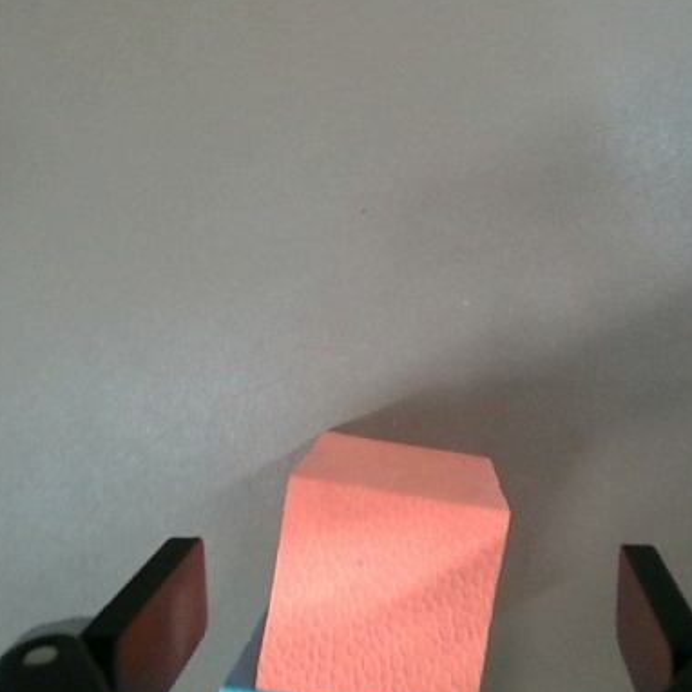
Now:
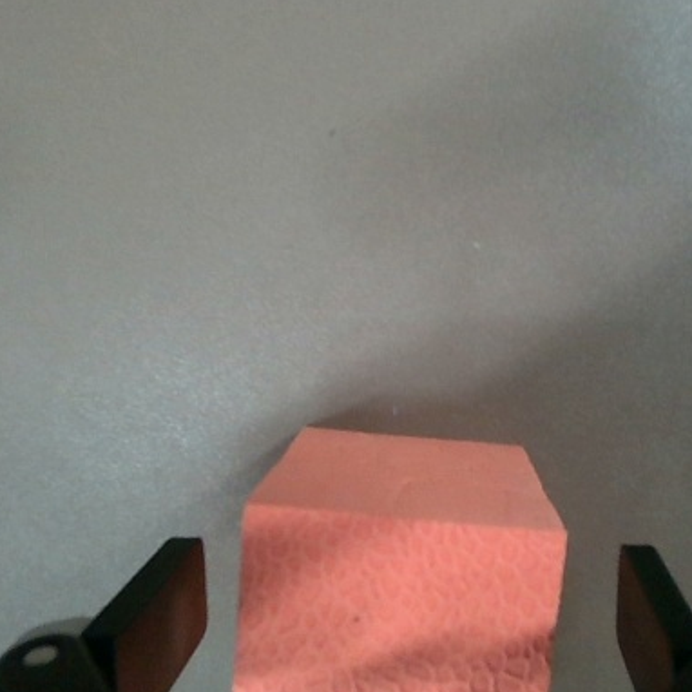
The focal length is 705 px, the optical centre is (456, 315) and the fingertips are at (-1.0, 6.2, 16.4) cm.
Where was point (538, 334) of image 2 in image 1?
[508, 373]
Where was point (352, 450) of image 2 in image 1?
[361, 449]
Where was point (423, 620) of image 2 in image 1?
[404, 567]
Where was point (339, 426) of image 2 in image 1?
[351, 432]
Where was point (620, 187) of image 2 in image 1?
[577, 267]
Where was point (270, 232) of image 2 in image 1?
[309, 281]
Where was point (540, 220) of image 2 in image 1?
[515, 287]
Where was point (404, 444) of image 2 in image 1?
[400, 449]
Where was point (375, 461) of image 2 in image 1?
[379, 457]
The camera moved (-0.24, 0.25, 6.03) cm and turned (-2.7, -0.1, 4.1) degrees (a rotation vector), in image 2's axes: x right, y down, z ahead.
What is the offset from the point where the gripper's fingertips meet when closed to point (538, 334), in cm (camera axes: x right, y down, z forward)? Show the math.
In image 1: (508, 373)
Lens distortion: small
Without the rotation = (508, 373) rotated by (2.7, 0.1, -4.1) degrees = (512, 336)
Disparity in x = 512 − 538 = -26 px
Pixels from centre = 512 − 456 = 56 px
Depth = (focal length × move right − pixels from centre × move ahead) / disparity = (705 × (-0.24) − 56 × 6.03) / (-26) = (-169.2 − 337.68) / (-26) = -506.88 / (-26) = 19.5 cm
Right of the camera = (x − centre x) × depth / focal length = (538 − 456) × 19.5 / 705 = 2.3 cm
Down from the camera = (y − centre y) × depth / focal length = (334 − 315) × 19.5 / 705 = 0.5 cm
Offset = (right, down, depth) − fingertips = (2.3, 0.5, 19.5) − (-1.0, 6.2, 16.4) = (3.3, -5.7, 3.1) cm
Between the fingers? no
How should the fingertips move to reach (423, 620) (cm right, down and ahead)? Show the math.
In image 1: (404, 567)
Lens distortion: small
Without the rotation = (404, 567) rotated by (2.7, 0.1, -4.1) degrees = (423, 533)
Disparity in y = 533 − 620 = -87 px
Pixels from centre = 533 − 315 = 218 px
Depth = (focal length × move down − pixels from centre × move ahead) / disparity = (705 × 0.25 − 218 × 6.03) / (-87) = (176.25 − 1314.54) / (-87) = -1138.29 / (-87) = 13.1 cm
Right of the camera = (x − centre x) × depth / focal length = (423 − 456) × 13.1 / 705 = -0.6 cm
Down from the camera = (y − centre y) × depth / focal length = (620 − 315) × 13.1 / 705 = 5.7 cm
Offset = (right, down, depth) − fingertips = (-0.6, 5.7, 13.1) − (-1.0, 6.2, 16.4) = (0.4, -0.5, -3.3) cm
Between the fingers? maybe
